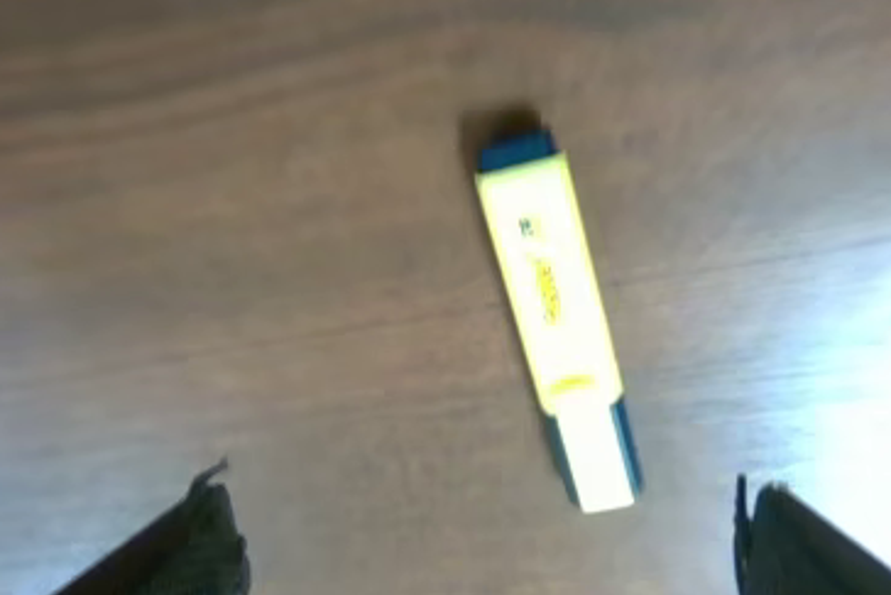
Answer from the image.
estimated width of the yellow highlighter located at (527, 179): 25 mm
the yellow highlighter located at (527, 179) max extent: 117 mm
